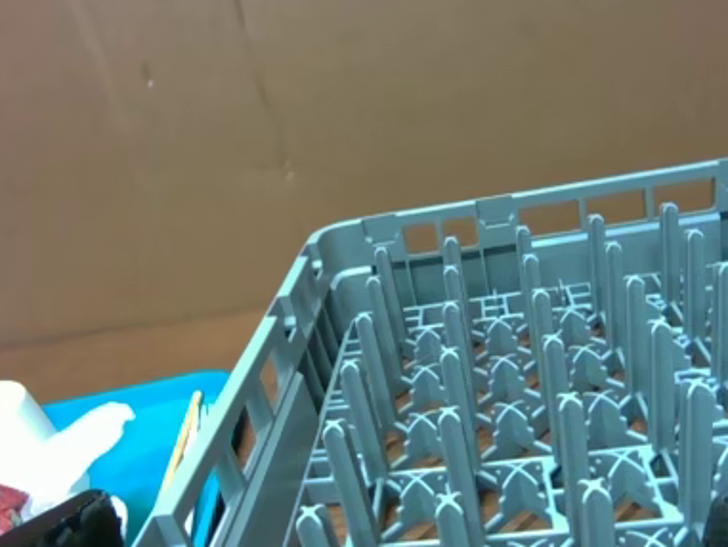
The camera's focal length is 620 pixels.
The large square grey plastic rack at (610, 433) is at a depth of 33.2 cm.
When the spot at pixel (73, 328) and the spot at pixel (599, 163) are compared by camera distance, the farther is the spot at pixel (73, 328).
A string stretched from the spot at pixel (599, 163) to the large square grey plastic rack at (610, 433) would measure 31.6 cm.
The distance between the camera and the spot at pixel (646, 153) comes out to 56.1 cm.
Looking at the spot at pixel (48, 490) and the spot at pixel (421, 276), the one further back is the spot at pixel (421, 276).
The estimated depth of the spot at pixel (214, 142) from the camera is 60.1 cm.
